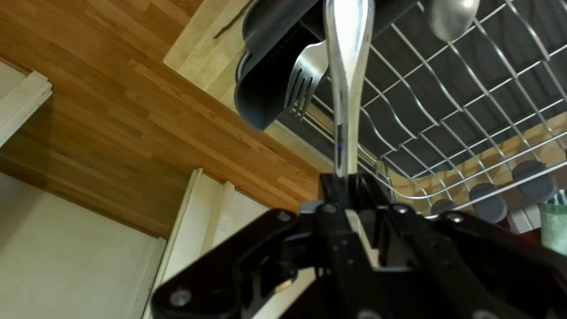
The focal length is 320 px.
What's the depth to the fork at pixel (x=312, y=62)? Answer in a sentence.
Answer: From the lens, the fork at pixel (x=312, y=62) is about 25.9 centimetres away.
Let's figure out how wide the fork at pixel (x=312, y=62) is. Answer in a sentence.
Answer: The width across the fork at pixel (x=312, y=62) works out to 2.5 centimetres.
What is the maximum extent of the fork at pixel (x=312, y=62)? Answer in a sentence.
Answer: Based on the photo, the length of the fork at pixel (x=312, y=62) is estimated at 5.7 centimetres.
